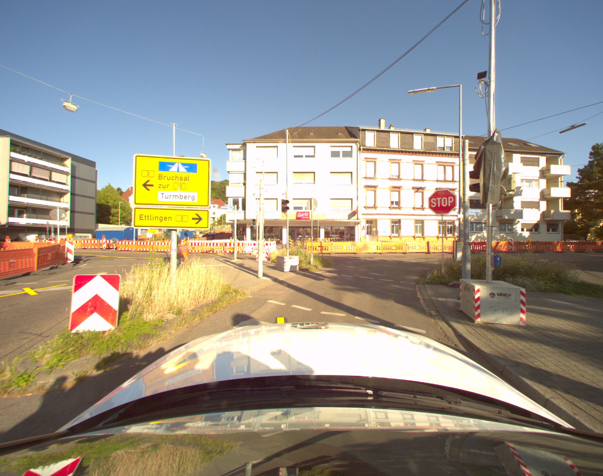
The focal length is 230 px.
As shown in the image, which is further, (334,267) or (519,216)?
(519,216)

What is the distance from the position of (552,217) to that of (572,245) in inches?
331

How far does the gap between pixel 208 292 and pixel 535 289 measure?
28.2 ft

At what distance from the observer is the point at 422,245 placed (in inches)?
786

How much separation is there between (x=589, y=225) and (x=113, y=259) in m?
55.4

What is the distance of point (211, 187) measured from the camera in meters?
5.96

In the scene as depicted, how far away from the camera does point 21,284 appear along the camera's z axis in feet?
24.7

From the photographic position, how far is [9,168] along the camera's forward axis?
29130 millimetres

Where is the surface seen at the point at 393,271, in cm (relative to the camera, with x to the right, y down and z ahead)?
(391, 142, 967)

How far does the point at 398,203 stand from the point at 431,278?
20473mm

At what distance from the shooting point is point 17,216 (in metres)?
31.1

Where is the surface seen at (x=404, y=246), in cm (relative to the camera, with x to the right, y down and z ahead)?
(896, 76, 1984)

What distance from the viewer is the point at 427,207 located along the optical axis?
27.8ft

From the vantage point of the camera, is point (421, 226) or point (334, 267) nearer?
point (334, 267)

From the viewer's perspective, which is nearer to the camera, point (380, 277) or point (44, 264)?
point (380, 277)

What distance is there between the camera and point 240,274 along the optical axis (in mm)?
8808

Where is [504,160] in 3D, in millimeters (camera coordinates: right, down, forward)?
(3269, -1228, 3611)

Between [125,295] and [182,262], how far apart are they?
20.3ft

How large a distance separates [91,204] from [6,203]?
11728 millimetres

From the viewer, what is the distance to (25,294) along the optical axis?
6.41 m

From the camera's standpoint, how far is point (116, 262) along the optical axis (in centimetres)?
1346

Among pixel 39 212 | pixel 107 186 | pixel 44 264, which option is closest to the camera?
pixel 44 264

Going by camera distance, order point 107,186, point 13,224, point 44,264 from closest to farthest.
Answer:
1. point 44,264
2. point 13,224
3. point 107,186
